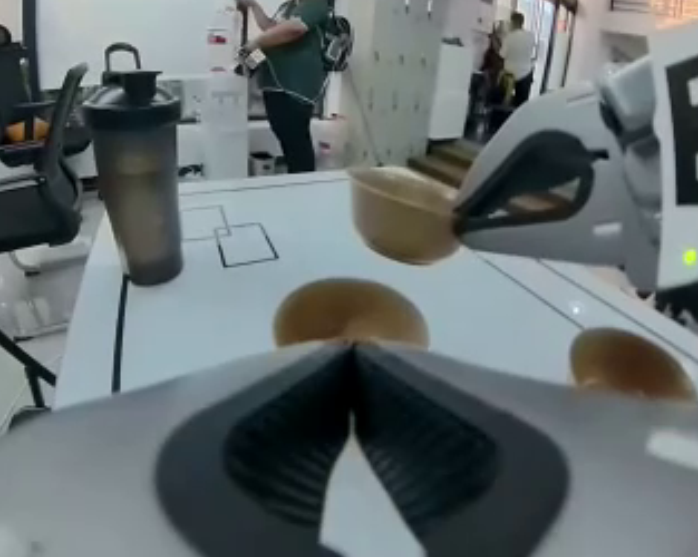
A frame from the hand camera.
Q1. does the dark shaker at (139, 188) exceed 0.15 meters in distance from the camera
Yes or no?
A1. yes

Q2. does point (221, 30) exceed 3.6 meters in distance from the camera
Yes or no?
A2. no

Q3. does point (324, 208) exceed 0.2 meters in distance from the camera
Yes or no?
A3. yes

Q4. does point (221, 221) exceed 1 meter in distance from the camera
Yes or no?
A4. no

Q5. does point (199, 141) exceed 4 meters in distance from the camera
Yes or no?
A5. no

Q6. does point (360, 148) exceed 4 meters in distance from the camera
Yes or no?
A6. no

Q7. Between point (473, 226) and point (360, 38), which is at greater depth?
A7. point (360, 38)

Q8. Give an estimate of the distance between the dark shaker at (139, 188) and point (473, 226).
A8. around 0.283 meters

